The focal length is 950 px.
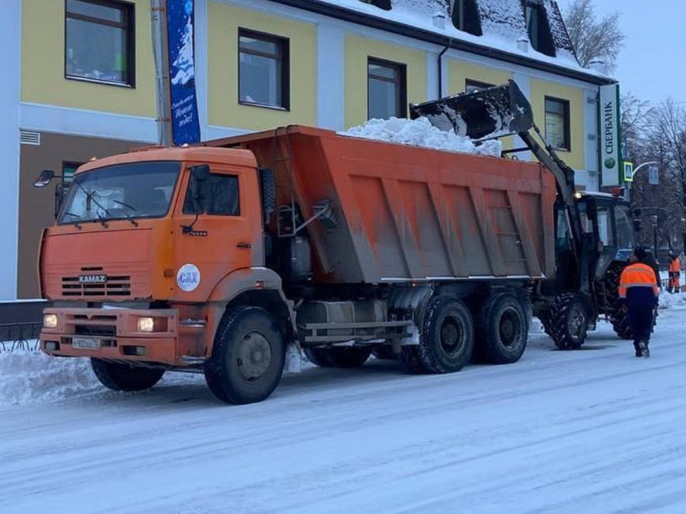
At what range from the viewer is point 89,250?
1015 centimetres

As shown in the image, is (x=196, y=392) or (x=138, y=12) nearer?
(x=196, y=392)

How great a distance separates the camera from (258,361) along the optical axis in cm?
1042

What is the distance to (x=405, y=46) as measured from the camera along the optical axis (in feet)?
78.8

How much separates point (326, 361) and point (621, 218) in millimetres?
6384

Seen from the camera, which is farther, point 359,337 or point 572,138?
point 572,138

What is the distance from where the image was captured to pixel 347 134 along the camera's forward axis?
12.0 m

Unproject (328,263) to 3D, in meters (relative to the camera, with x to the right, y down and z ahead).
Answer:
(-0.18, 0.07, 11.66)

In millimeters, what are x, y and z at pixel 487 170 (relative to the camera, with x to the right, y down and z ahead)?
(2093, -1251, 13754)

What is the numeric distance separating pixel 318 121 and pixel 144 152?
11887 millimetres

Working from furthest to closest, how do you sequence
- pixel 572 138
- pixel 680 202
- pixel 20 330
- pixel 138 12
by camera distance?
pixel 680 202
pixel 572 138
pixel 138 12
pixel 20 330

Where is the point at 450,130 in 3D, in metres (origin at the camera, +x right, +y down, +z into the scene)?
(1.79, -2.12, 15.90)

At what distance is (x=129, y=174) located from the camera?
10.3m

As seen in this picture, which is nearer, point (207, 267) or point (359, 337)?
point (207, 267)

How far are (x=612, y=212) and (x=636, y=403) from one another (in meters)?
7.54

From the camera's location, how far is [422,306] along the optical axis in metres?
12.4

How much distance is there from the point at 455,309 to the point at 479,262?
0.89m

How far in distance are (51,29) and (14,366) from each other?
26.2 feet

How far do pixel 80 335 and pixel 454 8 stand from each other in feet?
63.2

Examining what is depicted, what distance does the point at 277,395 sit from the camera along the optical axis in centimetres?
1103

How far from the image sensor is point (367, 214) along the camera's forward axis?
11.8 meters

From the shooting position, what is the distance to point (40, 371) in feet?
38.6

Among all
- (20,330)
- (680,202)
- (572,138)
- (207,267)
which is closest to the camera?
(207,267)
